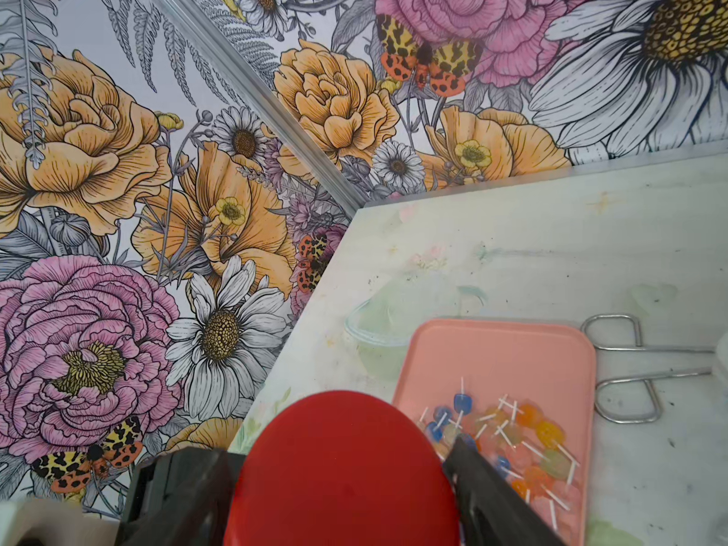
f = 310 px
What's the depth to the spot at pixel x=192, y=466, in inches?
5.4 inches.
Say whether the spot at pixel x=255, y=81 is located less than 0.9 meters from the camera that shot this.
Yes.
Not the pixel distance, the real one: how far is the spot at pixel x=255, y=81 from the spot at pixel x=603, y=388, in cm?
75.0 centimeters.
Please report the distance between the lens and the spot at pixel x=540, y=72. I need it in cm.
42.1 centimeters.
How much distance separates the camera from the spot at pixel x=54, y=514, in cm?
8.6 centimeters.
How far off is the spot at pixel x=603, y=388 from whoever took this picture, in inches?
12.3 inches.
